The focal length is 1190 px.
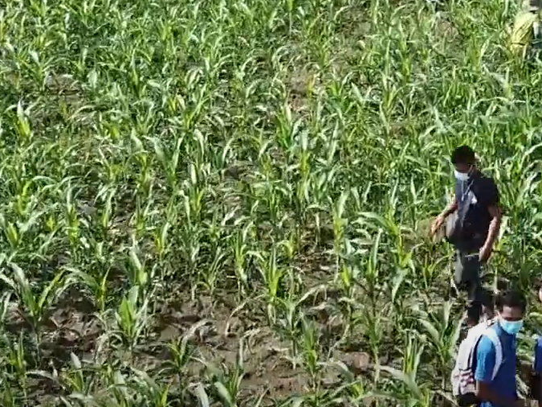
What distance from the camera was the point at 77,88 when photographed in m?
10.5

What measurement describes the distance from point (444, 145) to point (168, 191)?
1.98m

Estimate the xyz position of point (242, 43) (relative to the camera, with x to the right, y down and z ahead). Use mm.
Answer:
(-266, -1473, 11027)

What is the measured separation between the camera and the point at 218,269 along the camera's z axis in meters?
7.47

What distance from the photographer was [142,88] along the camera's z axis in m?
9.95

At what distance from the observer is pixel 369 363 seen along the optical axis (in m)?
6.64

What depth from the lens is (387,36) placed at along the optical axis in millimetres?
10657

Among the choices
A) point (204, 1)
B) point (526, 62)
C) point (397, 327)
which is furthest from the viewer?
point (204, 1)

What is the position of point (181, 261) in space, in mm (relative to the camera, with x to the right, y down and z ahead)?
(-563, 365, 7658)

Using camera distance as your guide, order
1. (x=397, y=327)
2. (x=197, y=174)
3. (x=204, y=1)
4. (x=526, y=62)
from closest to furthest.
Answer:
(x=397, y=327) < (x=197, y=174) < (x=526, y=62) < (x=204, y=1)

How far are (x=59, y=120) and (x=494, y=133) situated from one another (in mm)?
3618

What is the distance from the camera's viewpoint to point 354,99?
9.37 m

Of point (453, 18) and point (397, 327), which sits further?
point (453, 18)

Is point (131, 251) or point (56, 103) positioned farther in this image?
point (56, 103)

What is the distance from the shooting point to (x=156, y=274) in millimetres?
7482

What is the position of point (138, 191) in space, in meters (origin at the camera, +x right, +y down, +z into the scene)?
(-0.92, -0.09, 8.42)

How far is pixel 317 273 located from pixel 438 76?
2936mm

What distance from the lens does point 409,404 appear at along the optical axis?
5.83 metres

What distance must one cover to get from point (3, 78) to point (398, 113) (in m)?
3.46

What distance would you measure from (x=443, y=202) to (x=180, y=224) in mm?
1721

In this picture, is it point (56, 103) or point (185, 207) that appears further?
point (56, 103)

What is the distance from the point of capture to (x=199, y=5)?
39.5 feet

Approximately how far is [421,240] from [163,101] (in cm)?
300
